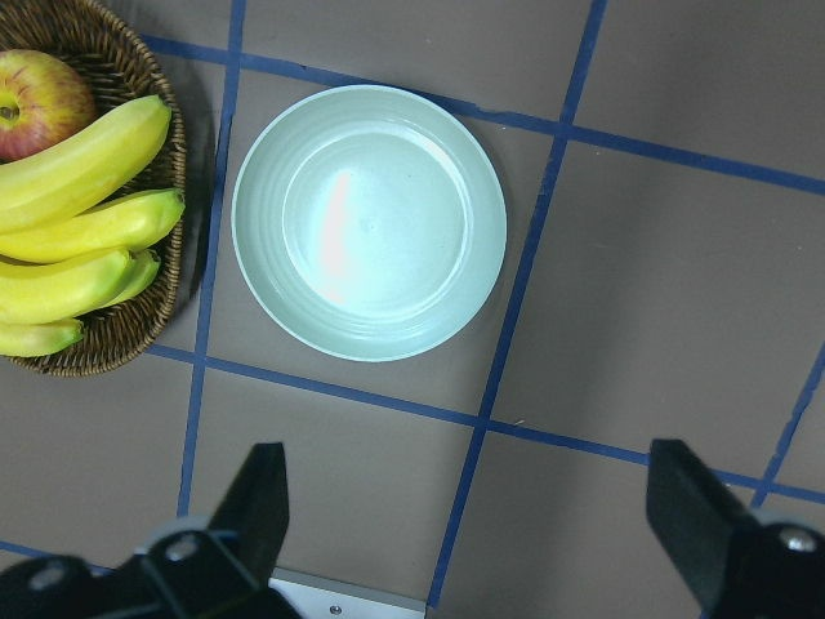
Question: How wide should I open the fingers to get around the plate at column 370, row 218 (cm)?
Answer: About 20 centimetres.

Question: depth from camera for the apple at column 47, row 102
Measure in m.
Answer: About 0.38 metres.

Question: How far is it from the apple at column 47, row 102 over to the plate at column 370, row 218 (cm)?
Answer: About 22 centimetres.

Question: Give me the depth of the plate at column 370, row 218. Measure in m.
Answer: About 0.44 metres.

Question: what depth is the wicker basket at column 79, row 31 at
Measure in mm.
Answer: About 409 millimetres.

